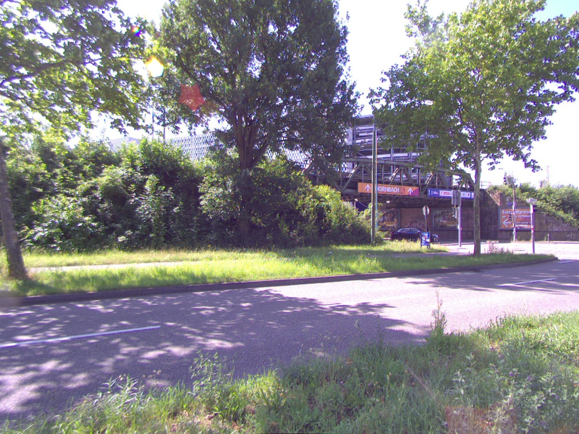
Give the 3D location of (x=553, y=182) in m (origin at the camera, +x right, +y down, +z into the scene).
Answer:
(36.46, -4.51, 48.52)

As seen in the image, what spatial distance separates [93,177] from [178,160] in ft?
18.0

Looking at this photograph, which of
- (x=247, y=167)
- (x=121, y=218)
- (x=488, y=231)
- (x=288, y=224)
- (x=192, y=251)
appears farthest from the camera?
(x=488, y=231)

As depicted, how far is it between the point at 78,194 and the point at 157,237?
4.83 metres

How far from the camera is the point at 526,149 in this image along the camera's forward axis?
738 inches

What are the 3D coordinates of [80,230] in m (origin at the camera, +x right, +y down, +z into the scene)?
(-10.99, 0.69, 18.97)

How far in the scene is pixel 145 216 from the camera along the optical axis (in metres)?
20.4

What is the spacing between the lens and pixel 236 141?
22.2m

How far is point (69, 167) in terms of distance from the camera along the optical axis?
22.5 metres

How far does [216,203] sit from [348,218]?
9733 millimetres

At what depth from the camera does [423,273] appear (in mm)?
11894

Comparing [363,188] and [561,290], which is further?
[363,188]

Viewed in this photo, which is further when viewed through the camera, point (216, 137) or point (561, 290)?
point (216, 137)

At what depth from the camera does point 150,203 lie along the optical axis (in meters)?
21.0

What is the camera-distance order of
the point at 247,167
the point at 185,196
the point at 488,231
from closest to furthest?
1. the point at 247,167
2. the point at 185,196
3. the point at 488,231

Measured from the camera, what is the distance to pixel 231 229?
21948 millimetres

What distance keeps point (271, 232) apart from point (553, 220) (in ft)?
129

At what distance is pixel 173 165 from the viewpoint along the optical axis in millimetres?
24332

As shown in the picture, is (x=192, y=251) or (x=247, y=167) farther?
(x=247, y=167)

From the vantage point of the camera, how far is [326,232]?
1004 inches

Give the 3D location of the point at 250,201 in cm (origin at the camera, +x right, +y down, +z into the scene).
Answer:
(-252, -93, 2293)

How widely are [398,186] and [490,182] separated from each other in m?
16.0

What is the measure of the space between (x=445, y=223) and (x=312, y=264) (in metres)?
43.1
